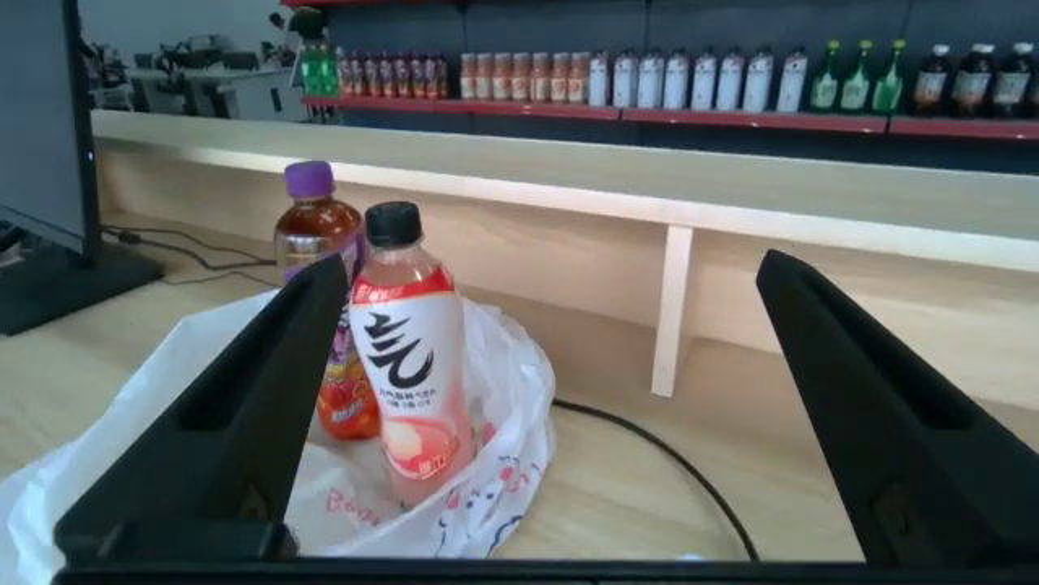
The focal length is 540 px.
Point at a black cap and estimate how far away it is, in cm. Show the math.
Pixel: (392, 218)
Edge pixels: (366, 225), (421, 225)
Size in the image = 421 − 366 = 55 px
Physical size ≈ 2.9 cm
Distance from the camera = focal length × physical size ÷ size in the image = 540 × 2.9 ÷ 55 = 28.5 cm
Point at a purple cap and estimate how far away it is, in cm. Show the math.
Pixel: (309, 176)
Edge pixels: (284, 179), (333, 179)
Size in the image = 333 − 284 = 49 px
Physical size ≈ 3.1 cm
Distance from the camera = focal length × physical size ÷ size in the image = 540 × 3.1 ÷ 49 = 34.2 cm
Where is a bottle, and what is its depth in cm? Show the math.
Pixel: (406, 301)
Edge pixels: (363, 363), (463, 338)
Size in the image = √((463 − 363)² + (363 − 338)²) = 103 px
Physical size ≈ 5.8 cm
Distance from the camera = focal length × physical size ÷ size in the image = 540 × 5.8 ÷ 103 = 30.4 cm
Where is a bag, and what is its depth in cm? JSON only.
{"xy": [348, 519], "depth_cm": 36.1}
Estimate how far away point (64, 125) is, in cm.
52.8
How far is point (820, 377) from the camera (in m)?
0.096
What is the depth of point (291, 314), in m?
0.100
